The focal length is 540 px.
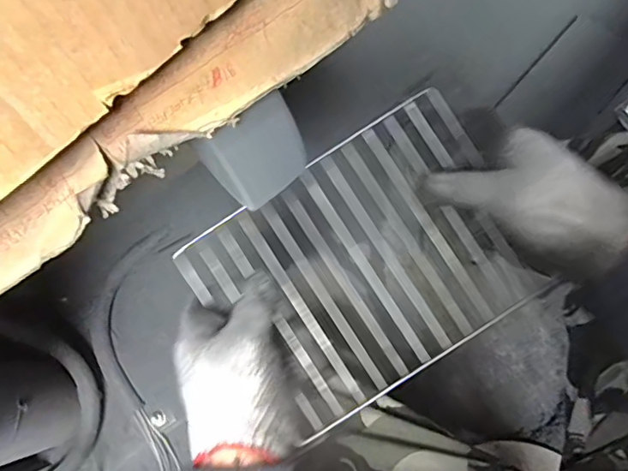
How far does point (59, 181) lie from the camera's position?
256mm

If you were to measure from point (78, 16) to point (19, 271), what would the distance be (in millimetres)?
136

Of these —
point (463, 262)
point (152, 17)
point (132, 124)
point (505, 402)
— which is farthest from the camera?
point (505, 402)

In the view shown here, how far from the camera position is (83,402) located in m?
0.857

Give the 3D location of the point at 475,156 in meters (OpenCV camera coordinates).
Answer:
(0.127, -0.063, 0.426)

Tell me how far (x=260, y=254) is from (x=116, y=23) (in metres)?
0.247

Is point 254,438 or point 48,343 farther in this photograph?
point 48,343

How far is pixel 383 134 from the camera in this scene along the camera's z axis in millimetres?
429

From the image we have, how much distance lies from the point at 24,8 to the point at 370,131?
0.933ft

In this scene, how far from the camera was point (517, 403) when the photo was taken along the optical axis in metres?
0.916

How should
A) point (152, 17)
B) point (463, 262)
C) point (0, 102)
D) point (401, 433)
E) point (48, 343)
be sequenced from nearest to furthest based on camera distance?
point (0, 102), point (152, 17), point (463, 262), point (401, 433), point (48, 343)

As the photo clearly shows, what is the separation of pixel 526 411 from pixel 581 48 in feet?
2.328

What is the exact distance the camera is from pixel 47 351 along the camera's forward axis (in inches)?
32.39

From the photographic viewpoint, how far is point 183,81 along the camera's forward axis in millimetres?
264

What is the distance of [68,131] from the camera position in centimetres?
21.1

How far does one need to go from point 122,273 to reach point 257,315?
64.6 centimetres

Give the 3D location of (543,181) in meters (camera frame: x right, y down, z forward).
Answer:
(0.153, -0.036, 0.359)

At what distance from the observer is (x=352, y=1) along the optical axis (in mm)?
294

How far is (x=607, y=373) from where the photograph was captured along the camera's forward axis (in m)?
0.484

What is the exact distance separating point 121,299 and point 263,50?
0.770 meters

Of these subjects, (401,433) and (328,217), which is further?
(401,433)

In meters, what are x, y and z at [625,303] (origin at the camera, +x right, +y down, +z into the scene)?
(0.208, 0.045, 0.359)
